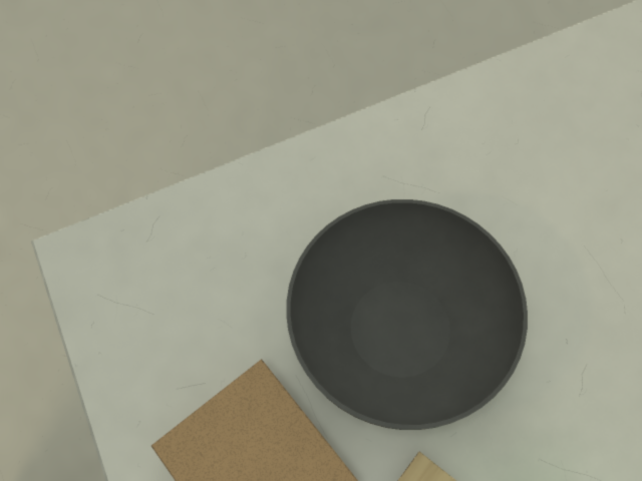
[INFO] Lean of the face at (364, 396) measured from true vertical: 47 deg
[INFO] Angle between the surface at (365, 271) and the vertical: 55 deg
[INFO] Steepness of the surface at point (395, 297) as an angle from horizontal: 0 deg
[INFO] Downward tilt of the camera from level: 67 deg
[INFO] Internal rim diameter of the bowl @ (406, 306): 13.0 cm
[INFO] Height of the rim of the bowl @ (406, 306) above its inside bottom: 4.2 cm
